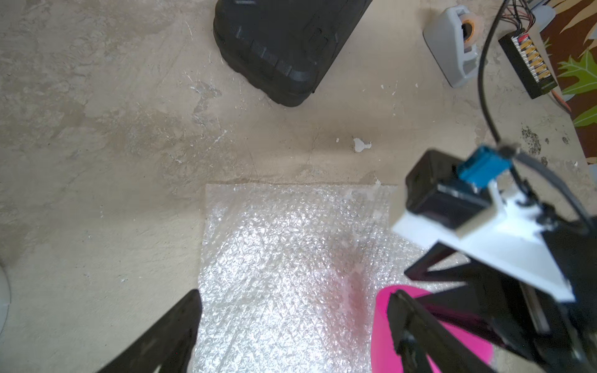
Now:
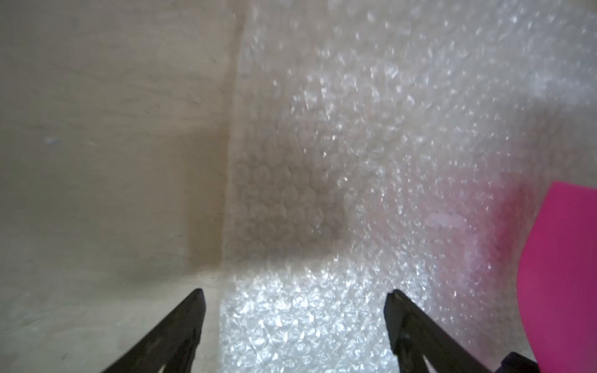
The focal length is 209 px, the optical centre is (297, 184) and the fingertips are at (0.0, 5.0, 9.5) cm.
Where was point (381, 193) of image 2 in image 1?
[277, 286]
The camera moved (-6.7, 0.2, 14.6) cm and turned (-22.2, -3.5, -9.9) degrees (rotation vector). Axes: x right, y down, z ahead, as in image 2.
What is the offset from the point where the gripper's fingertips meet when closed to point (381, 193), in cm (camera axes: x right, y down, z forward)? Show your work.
Same point in image 1: (277, 286)
Lens distortion: small
Corrected for the turn = (277, 286) rotated by (22.2, 3.5, 9.9) degrees = (282, 195)
Parallax in x = 282 - 381 = -99 px
Pixels from centre = 282 - 297 = -15 px
Depth = (focal length * move right - pixels from centre * move ahead) / parallax = (209 * (-6.7) - (-15) * 14.6) / (-99) = (-1400.3 - (-219)) / (-99) = -1181.3 / (-99) = 11.9 cm
Right of the camera = (x - centre x) * depth / focal length = (381 - 297) * 11.9 / 209 = 4.8 cm
Down from the camera = (y - centre y) * depth / focal length = (193 - 184) * 11.9 / 209 = 0.5 cm
Offset = (right, down, depth) - fingertips = (4.8, 0.5, 11.9) - (0.0, 5.0, 9.5) = (4.8, -4.5, 2.4) cm
Is that point where the fingertips would close? no
